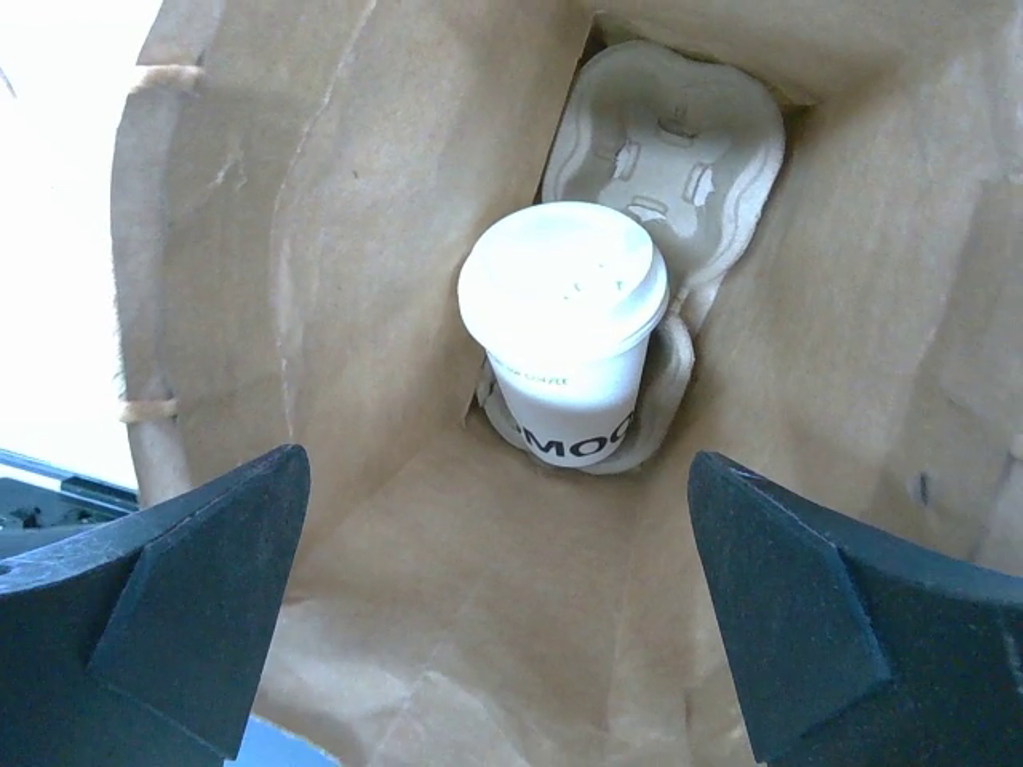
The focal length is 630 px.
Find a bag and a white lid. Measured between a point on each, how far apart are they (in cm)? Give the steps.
Bag: at (491, 608), depth ≈ 19.2 cm
White lid: at (563, 280), depth ≈ 24.3 cm
Offset in the image plane ≈ 11.1 cm
Depth offset = 24.3 - 19.2 = 5.1 cm
Straight-line distance = √(offset in the image plane² + depth offset²) = √(11.1² + 5.1²) = 12.2 cm
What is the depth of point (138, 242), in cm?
13.1
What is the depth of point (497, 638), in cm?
17.8
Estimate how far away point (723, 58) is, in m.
0.25
